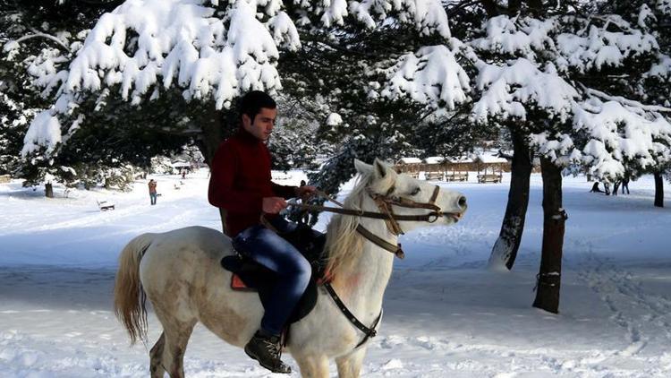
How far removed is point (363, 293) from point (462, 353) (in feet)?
13.0

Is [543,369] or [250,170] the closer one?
[250,170]

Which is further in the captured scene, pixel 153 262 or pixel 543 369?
pixel 543 369

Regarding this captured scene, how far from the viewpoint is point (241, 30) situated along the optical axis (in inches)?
282

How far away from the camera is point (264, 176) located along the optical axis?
446 cm

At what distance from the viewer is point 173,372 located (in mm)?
4977

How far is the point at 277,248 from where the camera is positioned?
4.21 m

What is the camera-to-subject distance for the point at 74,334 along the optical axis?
818cm

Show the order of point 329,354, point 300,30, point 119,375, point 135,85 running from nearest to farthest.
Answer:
point 329,354, point 119,375, point 135,85, point 300,30

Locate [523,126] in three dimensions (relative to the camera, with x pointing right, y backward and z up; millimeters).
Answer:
(2546, -8102, 841)

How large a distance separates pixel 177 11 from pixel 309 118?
512 centimetres

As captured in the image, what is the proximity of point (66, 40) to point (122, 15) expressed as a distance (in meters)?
2.29

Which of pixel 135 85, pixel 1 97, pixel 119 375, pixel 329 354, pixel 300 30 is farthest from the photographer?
pixel 1 97

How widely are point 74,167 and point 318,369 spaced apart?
396 inches

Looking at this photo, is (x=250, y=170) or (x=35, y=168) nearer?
(x=250, y=170)

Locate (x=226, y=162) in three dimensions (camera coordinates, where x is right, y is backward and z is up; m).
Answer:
(-0.77, -4.23, 0.19)

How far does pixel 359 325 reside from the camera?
4.12 m

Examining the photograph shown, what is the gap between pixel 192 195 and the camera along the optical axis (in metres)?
44.8

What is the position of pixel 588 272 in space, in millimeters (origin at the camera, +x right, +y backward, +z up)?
(6732, -15961, -2228)

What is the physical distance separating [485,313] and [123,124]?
6.70 m

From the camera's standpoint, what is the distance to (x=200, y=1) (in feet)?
25.4

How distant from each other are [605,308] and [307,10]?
7695mm

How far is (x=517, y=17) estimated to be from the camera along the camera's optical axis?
337 inches
